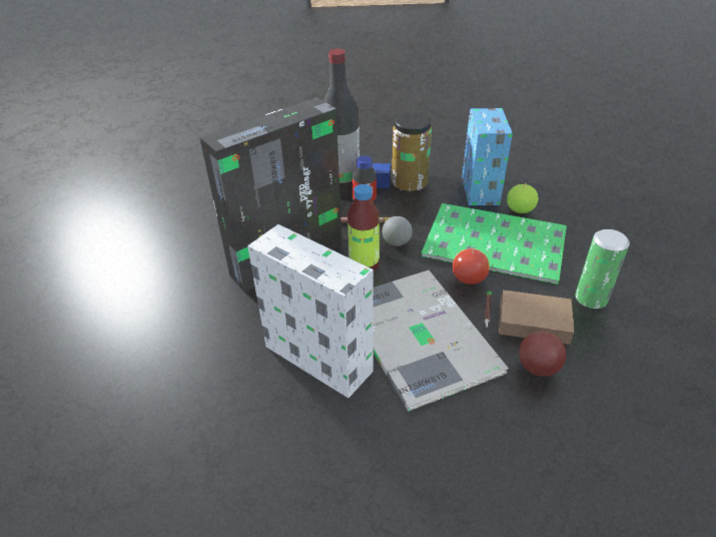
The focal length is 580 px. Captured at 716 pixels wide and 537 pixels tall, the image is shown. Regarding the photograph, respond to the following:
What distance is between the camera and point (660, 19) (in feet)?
6.681

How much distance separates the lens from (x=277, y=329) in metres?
0.875

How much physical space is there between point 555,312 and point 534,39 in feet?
4.273

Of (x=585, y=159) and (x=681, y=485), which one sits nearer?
(x=681, y=485)

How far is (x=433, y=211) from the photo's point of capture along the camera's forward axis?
47.44 inches

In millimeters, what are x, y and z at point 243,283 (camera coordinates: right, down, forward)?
(-201, 26, 1019)

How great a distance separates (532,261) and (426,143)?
1.071 feet

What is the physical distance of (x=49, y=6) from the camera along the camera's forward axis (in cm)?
229.6

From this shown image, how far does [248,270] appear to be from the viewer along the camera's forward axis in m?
1.010

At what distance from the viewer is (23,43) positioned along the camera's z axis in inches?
78.38

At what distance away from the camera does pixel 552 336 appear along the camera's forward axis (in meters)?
0.857

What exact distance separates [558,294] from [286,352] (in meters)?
0.480

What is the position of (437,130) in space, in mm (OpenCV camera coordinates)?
(199, -346, 1466)

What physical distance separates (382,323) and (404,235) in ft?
0.675

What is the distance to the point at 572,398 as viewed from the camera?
2.794ft

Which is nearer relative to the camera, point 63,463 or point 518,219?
point 63,463

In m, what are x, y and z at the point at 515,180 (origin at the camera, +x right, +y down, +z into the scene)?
(0.346, -0.193, 1.287)

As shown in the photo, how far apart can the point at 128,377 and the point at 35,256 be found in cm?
39.9

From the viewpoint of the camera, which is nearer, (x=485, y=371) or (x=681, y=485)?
(x=681, y=485)

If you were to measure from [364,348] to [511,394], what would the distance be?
23.0 cm

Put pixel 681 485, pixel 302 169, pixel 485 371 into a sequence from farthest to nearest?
pixel 302 169
pixel 485 371
pixel 681 485

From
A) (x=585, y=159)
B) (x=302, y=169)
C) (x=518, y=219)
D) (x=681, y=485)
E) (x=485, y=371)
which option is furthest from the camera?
(x=585, y=159)

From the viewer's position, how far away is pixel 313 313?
2.576 ft
